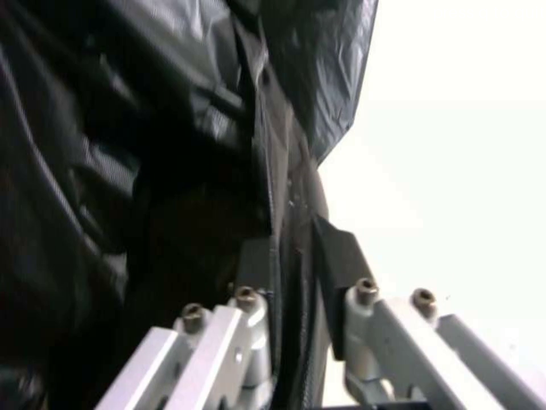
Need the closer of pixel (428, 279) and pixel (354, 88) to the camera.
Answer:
pixel (354, 88)
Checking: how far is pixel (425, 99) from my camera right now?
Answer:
0.387 metres
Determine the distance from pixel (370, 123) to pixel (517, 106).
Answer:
0.200 metres
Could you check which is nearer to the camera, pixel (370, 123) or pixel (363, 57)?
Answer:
pixel (363, 57)
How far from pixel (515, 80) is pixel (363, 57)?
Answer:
0.225 metres
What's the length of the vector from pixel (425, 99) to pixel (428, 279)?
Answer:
0.198 metres
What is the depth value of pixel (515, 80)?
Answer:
0.376 metres
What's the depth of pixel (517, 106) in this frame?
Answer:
0.380 metres
